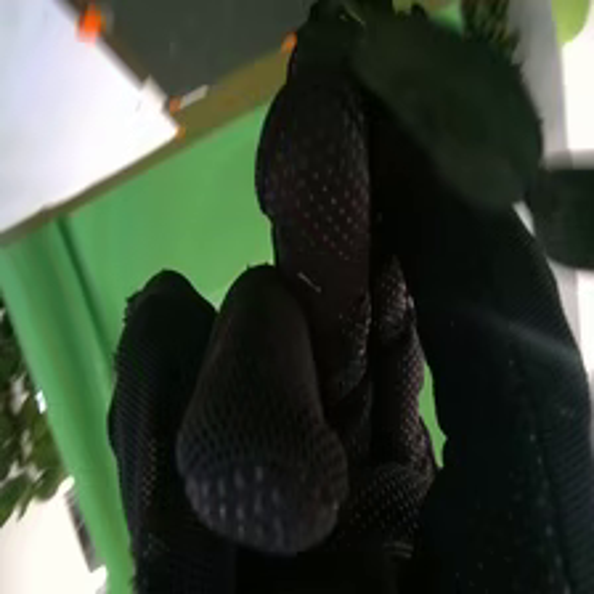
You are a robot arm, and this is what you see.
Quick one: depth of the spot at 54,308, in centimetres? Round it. About 116 cm.
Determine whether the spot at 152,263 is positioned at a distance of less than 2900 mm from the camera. Yes.
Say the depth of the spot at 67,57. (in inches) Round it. About 6 in.
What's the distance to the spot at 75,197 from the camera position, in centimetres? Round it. About 35 cm.
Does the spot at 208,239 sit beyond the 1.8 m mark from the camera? No.
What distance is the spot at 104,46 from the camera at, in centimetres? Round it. About 17 cm.
